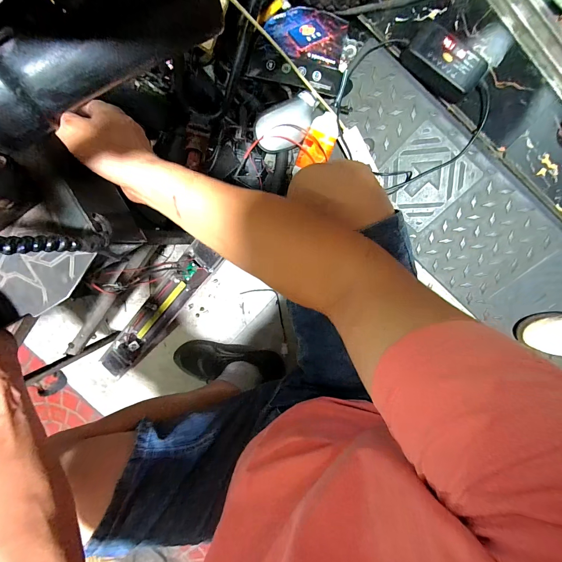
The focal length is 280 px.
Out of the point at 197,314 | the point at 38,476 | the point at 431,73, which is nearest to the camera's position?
the point at 38,476

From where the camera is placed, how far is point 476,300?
0.70 metres

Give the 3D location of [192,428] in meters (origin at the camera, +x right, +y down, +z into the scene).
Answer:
(-0.144, 0.241, 0.457)

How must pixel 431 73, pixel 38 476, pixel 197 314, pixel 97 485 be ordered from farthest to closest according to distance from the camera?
pixel 197 314
pixel 431 73
pixel 97 485
pixel 38 476

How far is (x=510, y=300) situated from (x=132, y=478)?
855 mm

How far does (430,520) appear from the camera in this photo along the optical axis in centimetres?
13.2

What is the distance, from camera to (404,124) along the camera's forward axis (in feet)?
2.06

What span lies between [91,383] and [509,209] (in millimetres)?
1179

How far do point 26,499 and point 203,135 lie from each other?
63.1 cm

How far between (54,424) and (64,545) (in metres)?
0.81

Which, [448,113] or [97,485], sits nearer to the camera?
[97,485]

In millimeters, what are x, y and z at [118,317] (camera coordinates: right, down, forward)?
(-457, 103, 785)

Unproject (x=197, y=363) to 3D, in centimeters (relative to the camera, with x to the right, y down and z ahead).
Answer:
(-21.6, 21.2, 71.9)

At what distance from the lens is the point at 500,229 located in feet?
2.10

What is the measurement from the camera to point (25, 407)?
28.5cm

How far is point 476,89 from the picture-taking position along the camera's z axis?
582 mm

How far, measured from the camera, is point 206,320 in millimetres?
766

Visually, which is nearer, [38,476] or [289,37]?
[38,476]

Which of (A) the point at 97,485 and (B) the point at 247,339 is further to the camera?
(B) the point at 247,339

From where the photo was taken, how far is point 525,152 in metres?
0.60

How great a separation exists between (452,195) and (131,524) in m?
0.84

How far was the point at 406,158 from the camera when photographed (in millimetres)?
646

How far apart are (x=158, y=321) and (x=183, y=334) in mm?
84
